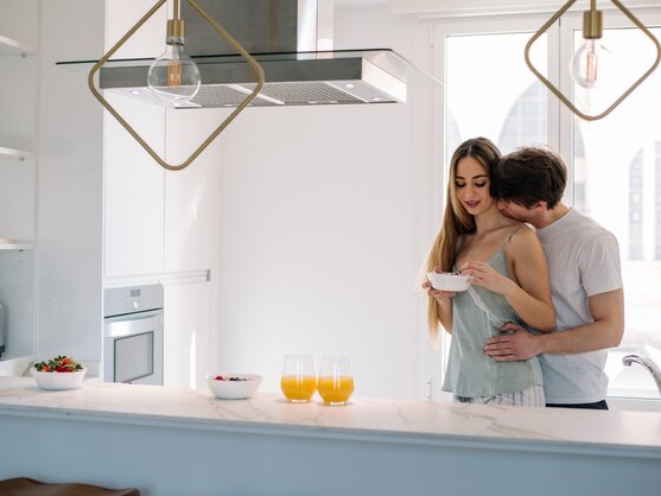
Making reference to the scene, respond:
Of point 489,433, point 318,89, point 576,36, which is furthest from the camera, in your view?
point 576,36

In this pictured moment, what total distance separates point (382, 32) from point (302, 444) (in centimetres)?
306

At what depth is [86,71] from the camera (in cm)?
257

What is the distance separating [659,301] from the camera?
4.54 m

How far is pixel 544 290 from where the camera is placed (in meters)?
2.71

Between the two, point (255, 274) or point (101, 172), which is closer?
point (101, 172)

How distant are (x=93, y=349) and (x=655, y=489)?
7.60 ft

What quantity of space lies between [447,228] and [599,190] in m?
1.94

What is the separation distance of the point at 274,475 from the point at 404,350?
2539 mm

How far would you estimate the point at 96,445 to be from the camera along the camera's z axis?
240 centimetres

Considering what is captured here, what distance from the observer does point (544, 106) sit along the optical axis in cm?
467

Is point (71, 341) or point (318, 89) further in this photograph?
point (71, 341)

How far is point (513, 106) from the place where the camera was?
471cm

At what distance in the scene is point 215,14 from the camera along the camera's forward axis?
2.65 m

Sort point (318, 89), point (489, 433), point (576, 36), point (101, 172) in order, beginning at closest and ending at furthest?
point (489, 433) < point (318, 89) < point (101, 172) < point (576, 36)

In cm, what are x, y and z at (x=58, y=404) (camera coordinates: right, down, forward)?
(-73, 42, 242)

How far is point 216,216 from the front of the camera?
4.87 m

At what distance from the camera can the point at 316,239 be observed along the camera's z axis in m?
4.86

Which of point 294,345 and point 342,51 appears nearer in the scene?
point 342,51

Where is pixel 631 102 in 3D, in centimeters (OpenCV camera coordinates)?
(154, -74, 459)

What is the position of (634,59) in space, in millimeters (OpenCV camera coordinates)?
(1538, -952, 4548)

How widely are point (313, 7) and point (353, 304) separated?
2.43 metres

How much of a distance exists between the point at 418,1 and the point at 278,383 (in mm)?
2175
